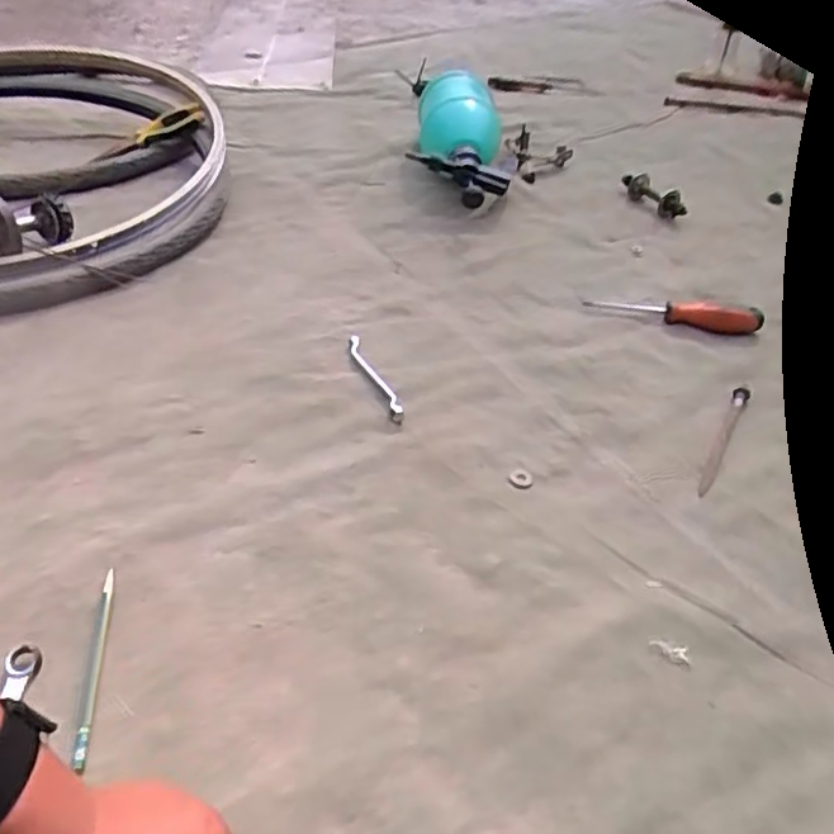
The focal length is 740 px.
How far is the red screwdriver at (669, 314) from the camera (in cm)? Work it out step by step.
Edges: (582, 300), (762, 326)
Real size across the view: about 21.0 cm
Size in pixels = sqrt((762 - 582)^2 + (326 - 300)^2) = 182 px
Distance = focal length * real size / size in pixels = 740 * 21.0 / 182 = 85.4 cm
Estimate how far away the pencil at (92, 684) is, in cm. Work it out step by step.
Edges: (110, 568), (77, 772)
Real size across the view: about 14.5 cm
Size in pixels = sqrt((110 - 77)^2 + (772 - 568)^2) = 207 px
Distance = focal length * real size / size in pixels = 740 * 14.5 / 207 = 51.8 cm
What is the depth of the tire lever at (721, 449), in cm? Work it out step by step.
Edges: (744, 386), (700, 497)
Real size across the view: about 11.5 cm
Size in pixels = sqrt((744 - 700)^2 + (497 - 386)^2) = 119 px
Distance = focal length * real size / size in pixels = 740 * 11.5 / 119 = 71.5 cm
